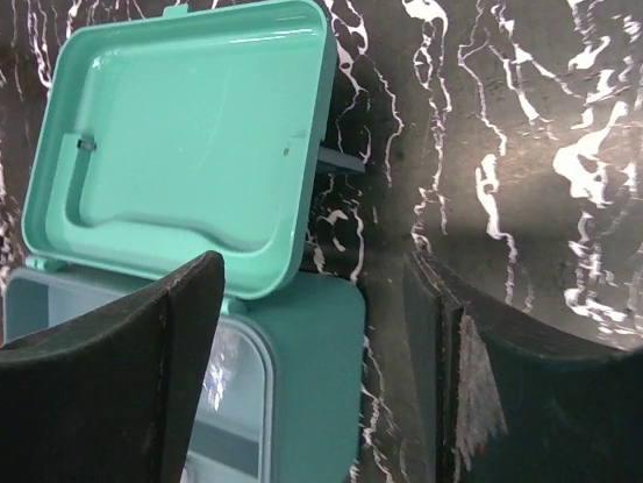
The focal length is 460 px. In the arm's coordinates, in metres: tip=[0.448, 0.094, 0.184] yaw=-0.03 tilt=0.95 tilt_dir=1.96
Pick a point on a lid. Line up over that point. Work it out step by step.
Lid: at (185, 146)
Going straight down, the gripper lands at: (445, 225)
Gap right in the image ~ -0.142 m
Gap up in the image ~ 0.050 m
Image right, in the arm's axes = (cos(yaw), sin(yaw)) = (cos(-0.03), sin(-0.03)) = (1.000, -0.030)
Image up, in the arm's axes = (-sin(yaw), cos(yaw)) = (0.030, 1.000)
Move = gap right * image right + gap up * image up = -0.142 * (1.000, -0.030) + 0.050 * (0.030, 1.000) = (-0.140, 0.054) m
Target = tip + move = (0.448, 0.094) + (-0.140, 0.054) = (0.308, 0.148) m
Distance to move = sqrt((-0.140)**2 + 0.054**2) = 0.150 m
Lined up already (within 0.02 m)? 0.150 >= 0.02, so no
